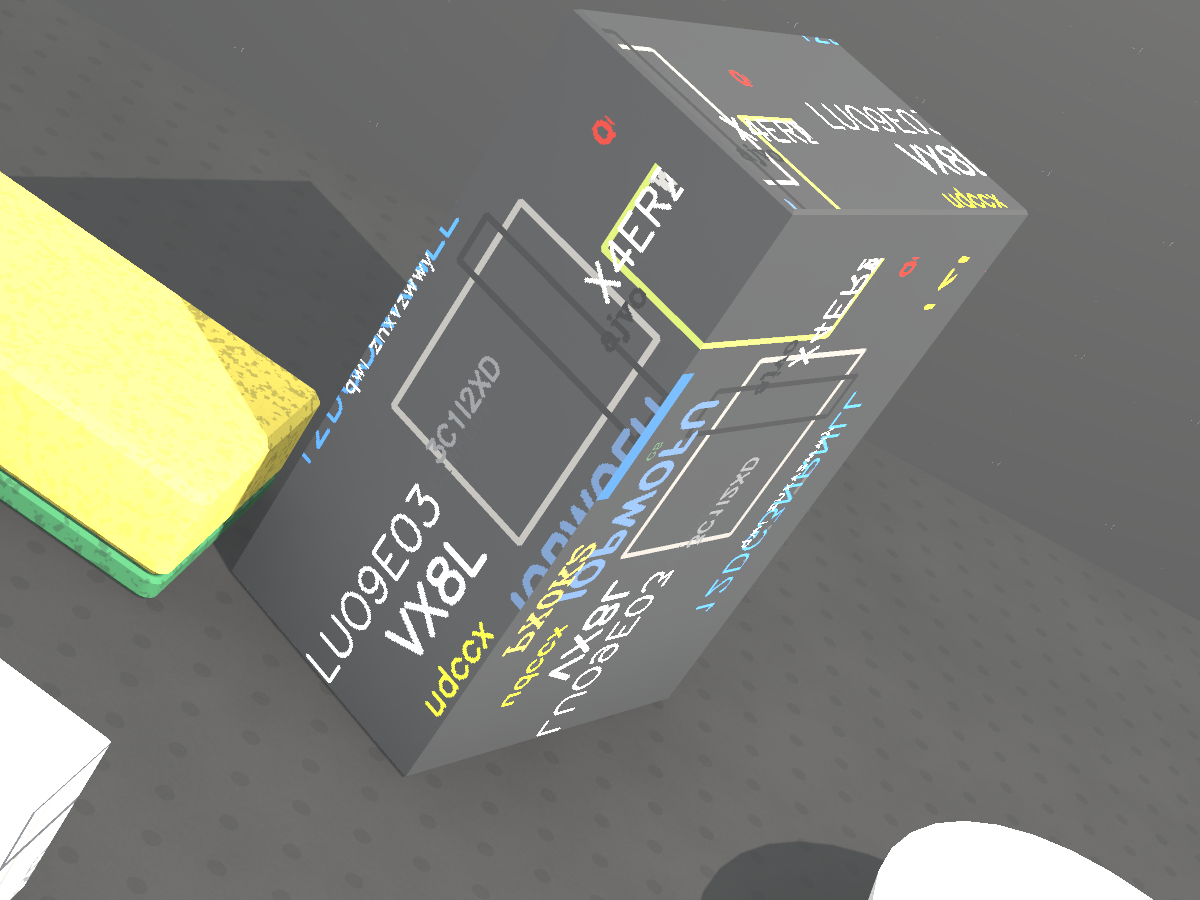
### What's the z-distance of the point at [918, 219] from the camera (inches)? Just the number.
18.6

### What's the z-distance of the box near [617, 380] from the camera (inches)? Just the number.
18.0

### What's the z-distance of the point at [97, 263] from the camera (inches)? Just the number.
21.1

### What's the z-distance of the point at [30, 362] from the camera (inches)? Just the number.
19.3

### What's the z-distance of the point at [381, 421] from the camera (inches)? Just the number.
19.4

